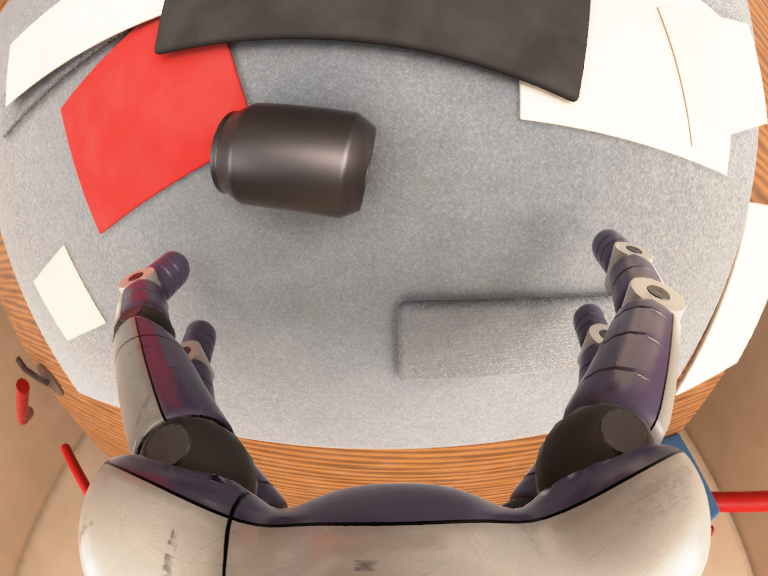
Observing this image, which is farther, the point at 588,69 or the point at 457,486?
the point at 457,486

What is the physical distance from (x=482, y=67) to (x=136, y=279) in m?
0.25

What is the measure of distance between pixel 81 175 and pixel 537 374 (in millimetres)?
540

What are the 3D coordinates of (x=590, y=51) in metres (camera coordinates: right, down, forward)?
(0.157, -0.179, 0.139)

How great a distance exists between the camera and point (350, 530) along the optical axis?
30mm

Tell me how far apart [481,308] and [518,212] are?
0.08 meters

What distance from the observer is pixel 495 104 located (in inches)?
6.81

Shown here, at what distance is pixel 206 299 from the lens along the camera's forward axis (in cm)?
25.5

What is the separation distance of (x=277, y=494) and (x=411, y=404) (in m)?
0.24

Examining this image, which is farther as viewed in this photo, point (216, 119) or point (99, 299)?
point (99, 299)

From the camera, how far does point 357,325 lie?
26.5cm

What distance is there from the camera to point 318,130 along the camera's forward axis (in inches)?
5.31

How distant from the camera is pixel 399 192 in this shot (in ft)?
0.68

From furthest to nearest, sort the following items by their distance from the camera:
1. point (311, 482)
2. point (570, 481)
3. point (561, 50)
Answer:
point (311, 482) → point (561, 50) → point (570, 481)

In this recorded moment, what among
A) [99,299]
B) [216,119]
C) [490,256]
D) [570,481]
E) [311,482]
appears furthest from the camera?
[311,482]

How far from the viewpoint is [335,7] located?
0.423 ft

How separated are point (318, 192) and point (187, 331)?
143 mm

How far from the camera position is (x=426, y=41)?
0.14m

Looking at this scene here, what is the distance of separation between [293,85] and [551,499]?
0.784ft

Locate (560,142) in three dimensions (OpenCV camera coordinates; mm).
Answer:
(133, -110, 182)

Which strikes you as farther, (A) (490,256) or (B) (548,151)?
(A) (490,256)

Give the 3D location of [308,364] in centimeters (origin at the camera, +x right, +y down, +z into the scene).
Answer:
(-7.6, 7.7, 29.0)

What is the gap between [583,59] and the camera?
137 millimetres
